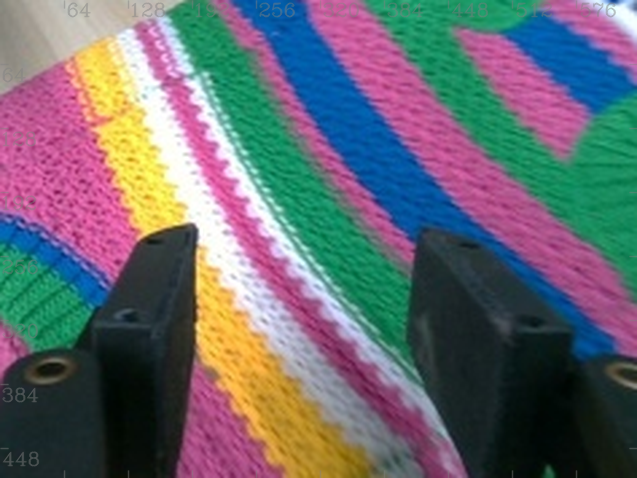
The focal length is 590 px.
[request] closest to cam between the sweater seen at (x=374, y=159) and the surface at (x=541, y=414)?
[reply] surface at (x=541, y=414)
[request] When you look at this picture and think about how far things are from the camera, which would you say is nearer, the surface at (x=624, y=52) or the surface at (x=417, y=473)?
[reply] surface at (x=417, y=473)
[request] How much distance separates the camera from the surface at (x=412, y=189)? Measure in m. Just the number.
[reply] 0.139
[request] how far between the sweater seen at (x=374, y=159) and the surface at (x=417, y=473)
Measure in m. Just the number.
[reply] 0.070
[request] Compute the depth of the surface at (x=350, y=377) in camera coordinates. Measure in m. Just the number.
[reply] 0.123
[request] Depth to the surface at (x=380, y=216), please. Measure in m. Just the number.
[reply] 0.137
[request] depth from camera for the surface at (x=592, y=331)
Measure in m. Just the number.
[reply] 0.125
